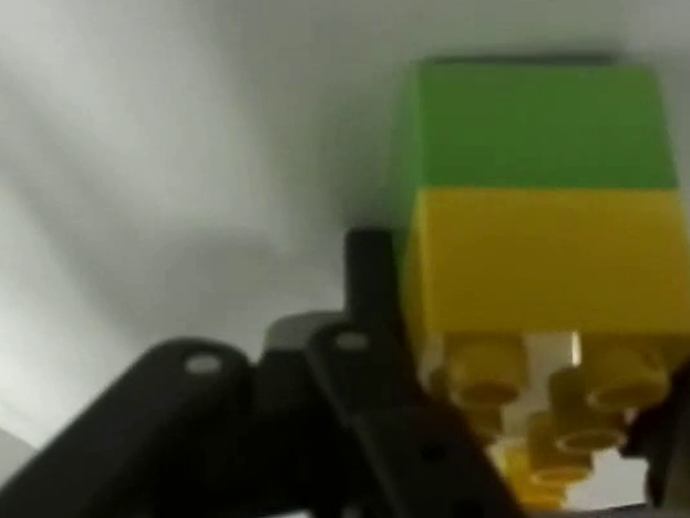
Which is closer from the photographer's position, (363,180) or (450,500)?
(450,500)

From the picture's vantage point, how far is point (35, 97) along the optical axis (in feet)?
0.409

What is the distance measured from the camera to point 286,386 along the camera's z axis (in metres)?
0.127

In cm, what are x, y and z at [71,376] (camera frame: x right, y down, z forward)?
(-5.8, 2.5, 19.7)

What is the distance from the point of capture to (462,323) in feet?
0.378

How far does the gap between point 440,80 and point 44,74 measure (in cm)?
5.2

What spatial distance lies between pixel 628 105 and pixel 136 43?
0.065m

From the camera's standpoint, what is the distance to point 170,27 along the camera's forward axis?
117 millimetres

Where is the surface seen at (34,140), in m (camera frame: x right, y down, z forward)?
(-0.044, -0.017, 0.132)

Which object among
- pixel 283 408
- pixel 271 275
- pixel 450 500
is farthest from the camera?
pixel 271 275

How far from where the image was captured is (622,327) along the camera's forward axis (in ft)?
0.383

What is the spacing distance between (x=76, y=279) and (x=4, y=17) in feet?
0.204

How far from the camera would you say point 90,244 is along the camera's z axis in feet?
0.512

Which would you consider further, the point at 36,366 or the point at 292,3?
the point at 36,366

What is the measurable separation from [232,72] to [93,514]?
0.060 meters

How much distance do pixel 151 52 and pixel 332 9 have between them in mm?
24

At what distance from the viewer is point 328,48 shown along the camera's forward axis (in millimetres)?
123

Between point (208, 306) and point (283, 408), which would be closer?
point (283, 408)

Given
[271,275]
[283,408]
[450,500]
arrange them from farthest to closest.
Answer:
[271,275] > [283,408] > [450,500]

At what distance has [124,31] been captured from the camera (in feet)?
0.383

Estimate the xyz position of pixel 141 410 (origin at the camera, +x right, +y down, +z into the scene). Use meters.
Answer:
(-0.024, 0.018, 0.112)

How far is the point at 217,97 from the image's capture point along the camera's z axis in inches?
5.06

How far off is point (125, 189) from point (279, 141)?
26mm
